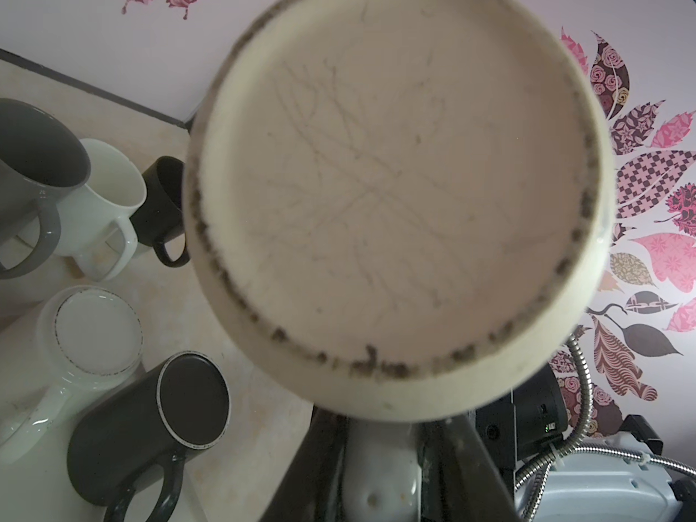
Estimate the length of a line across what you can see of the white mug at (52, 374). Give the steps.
Physical size ≈ 7.7 cm
Opposite edges: (14, 322), (79, 412)
Apparent size = √((79 - 14)² + (412 - 322)²) = 111 px
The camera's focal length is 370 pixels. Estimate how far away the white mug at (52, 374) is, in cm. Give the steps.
Depth = focal length · physical size / apparent size = 370 · 7.7 / 111 = 25.7 cm
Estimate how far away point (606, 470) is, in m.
0.320
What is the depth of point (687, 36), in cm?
67.6
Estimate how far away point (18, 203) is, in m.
0.281
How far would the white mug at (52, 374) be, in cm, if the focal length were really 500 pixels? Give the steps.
Depth = focal length · physical size / apparent size = 500 · 7.7 / 111 = 34.7 cm
